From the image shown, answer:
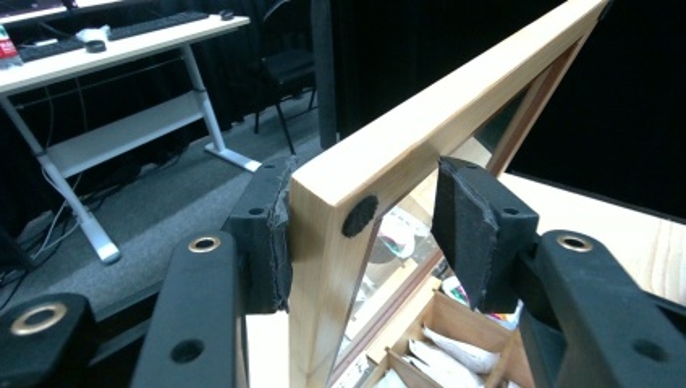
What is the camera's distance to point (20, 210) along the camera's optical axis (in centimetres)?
162.0

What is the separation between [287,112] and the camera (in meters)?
2.46

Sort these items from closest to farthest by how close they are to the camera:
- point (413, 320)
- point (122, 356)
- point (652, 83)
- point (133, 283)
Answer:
point (122, 356)
point (413, 320)
point (652, 83)
point (133, 283)

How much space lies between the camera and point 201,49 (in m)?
1.99

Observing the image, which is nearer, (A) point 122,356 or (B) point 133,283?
(A) point 122,356

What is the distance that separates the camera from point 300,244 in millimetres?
90

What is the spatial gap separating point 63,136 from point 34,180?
0.24 metres

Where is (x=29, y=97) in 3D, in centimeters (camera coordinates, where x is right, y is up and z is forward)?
(-133.0, 41.1, 148.0)

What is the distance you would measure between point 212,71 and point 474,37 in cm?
156.5

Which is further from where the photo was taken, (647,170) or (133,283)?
(133,283)

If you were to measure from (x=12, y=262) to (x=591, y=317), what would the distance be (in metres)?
1.75

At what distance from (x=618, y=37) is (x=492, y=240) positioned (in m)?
1.00

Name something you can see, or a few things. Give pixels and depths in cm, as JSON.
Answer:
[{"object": "tea bags", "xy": [453, 348], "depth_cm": 28.6}]

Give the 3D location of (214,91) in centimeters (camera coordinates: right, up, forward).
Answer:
(-78.8, 63.2, 214.6)

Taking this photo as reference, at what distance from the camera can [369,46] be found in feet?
4.41

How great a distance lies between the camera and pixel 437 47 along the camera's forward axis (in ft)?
3.93

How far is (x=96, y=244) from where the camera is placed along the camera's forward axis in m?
1.49

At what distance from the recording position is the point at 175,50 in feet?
6.02
